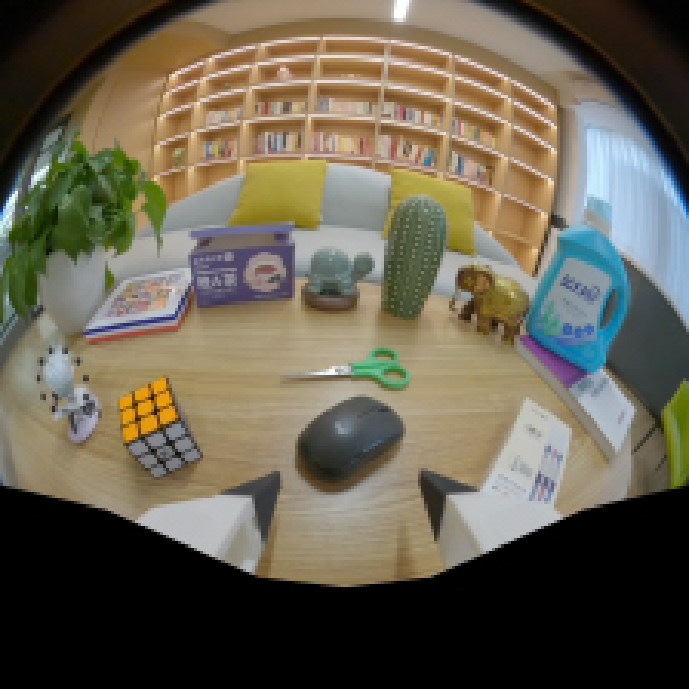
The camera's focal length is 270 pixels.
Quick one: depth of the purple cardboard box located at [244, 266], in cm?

36.4 cm.

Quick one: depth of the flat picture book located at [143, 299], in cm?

34.3 cm.

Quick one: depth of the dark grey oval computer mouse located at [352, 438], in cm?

19.1 cm.

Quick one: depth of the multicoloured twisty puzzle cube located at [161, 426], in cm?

15.1 cm.

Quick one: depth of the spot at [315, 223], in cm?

103.8 cm.

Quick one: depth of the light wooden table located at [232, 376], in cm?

26.9 cm.

